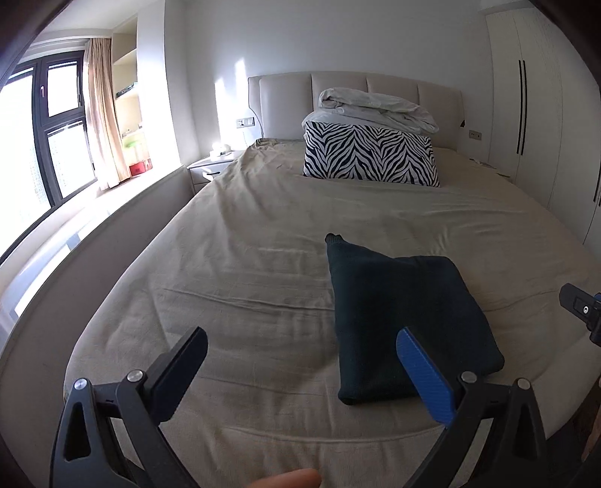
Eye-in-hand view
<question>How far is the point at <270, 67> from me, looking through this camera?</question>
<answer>158.9 cm, roughly.</answer>
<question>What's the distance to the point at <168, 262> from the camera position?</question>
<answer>47.9 cm or so.</answer>
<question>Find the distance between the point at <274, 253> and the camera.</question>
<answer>Around 48.2 cm.</answer>
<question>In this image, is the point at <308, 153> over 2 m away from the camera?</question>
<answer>No</answer>
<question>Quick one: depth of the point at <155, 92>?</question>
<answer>Around 159.0 cm.</answer>
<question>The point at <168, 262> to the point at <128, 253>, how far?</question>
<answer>Somewhere around 102.9 cm.</answer>
